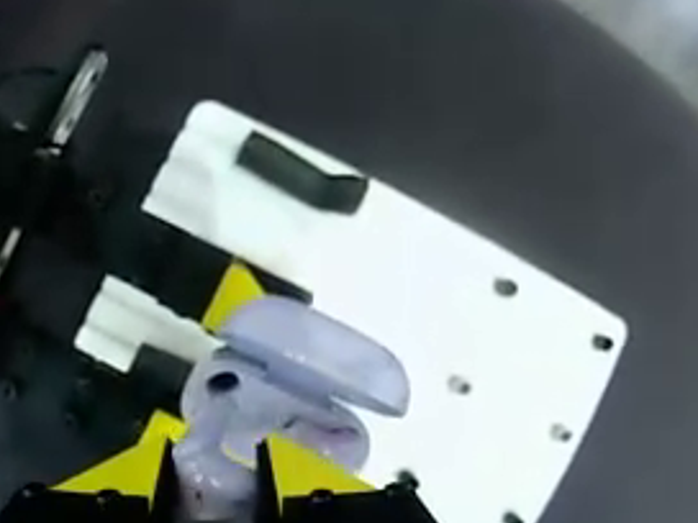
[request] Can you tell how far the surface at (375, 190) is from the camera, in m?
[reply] 0.288 m
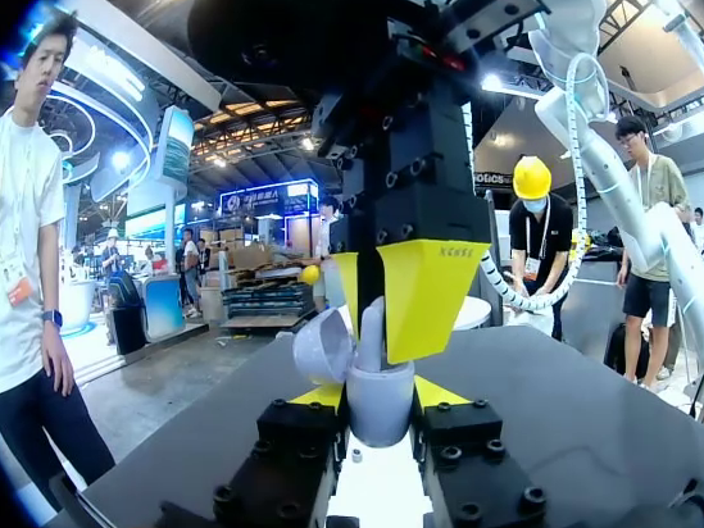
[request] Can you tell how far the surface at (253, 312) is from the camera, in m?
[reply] 2.989 m
